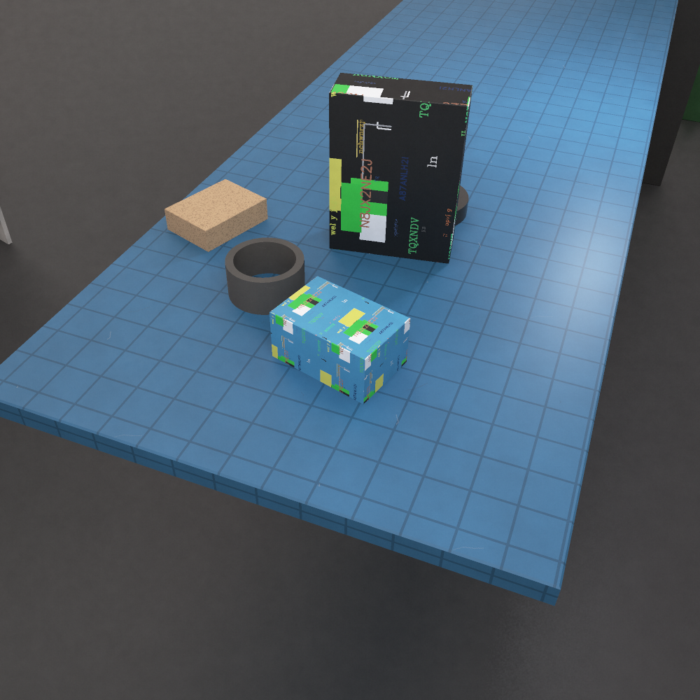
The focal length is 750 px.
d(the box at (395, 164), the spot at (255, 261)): 21 centimetres.
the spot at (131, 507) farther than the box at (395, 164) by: 71 centimetres.
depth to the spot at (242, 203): 103 centimetres.
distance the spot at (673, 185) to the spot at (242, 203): 219 centimetres.
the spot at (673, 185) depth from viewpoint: 273 centimetres.
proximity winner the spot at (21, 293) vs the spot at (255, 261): The spot at (255, 261).
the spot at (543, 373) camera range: 83 centimetres.
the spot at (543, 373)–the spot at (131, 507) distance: 109 centimetres.
